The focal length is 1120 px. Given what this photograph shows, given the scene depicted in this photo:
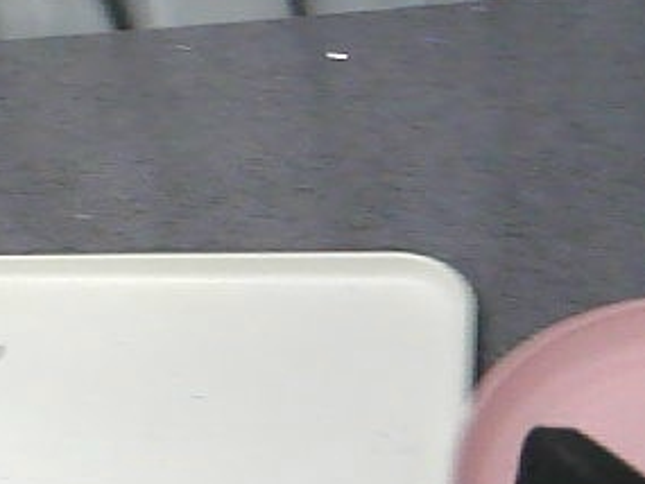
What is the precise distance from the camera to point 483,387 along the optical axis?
0.463 m

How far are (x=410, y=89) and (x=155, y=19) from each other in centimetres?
20.9

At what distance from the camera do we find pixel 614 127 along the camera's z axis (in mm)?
619

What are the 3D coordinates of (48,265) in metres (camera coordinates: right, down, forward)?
(-0.147, 0.013, 0.591)

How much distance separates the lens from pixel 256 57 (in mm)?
730

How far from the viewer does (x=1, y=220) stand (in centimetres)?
64.3

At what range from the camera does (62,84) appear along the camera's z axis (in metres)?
0.748

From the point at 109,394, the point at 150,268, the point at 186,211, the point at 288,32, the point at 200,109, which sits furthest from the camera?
the point at 288,32

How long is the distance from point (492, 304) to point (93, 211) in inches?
9.31

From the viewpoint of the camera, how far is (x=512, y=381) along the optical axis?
468 millimetres

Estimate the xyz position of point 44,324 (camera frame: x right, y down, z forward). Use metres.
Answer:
(-0.142, 0.043, 0.563)

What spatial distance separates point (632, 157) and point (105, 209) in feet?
0.928

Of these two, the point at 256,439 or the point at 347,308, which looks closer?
the point at 256,439

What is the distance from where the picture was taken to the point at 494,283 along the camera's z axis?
542 millimetres

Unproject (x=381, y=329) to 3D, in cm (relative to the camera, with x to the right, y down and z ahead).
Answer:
(2.6, 4.0, 52.4)

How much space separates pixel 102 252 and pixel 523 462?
50.0 cm

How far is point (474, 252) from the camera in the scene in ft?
1.839

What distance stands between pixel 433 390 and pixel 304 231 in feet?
0.439

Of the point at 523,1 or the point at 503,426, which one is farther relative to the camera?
the point at 523,1

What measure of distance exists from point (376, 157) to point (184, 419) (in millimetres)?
202

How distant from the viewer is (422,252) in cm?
56.6

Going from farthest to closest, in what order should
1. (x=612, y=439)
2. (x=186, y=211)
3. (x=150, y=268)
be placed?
(x=186, y=211) → (x=150, y=268) → (x=612, y=439)

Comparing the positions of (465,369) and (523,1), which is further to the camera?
(523,1)
